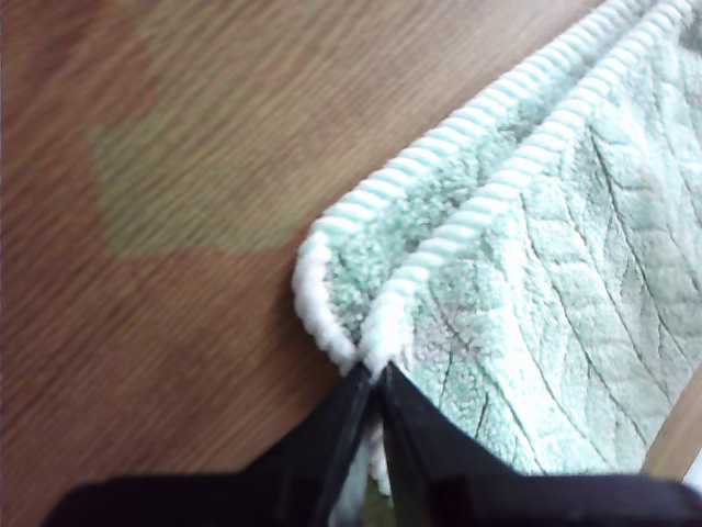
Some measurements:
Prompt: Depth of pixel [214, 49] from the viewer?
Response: 12.5 centimetres

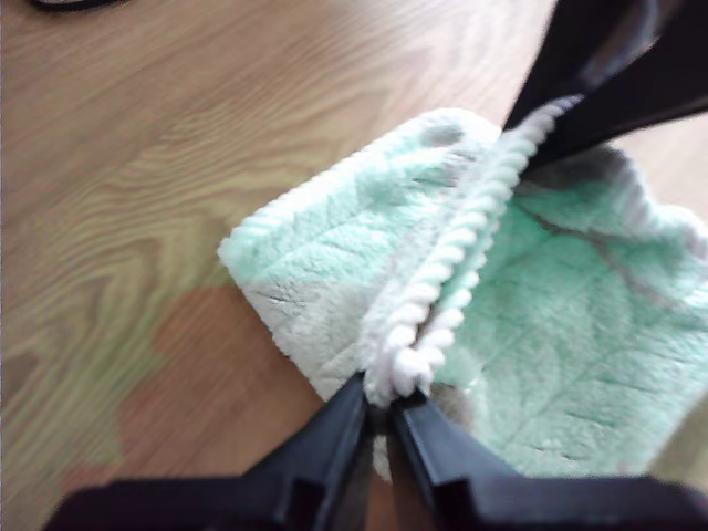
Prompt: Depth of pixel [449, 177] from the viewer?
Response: 20.4 centimetres

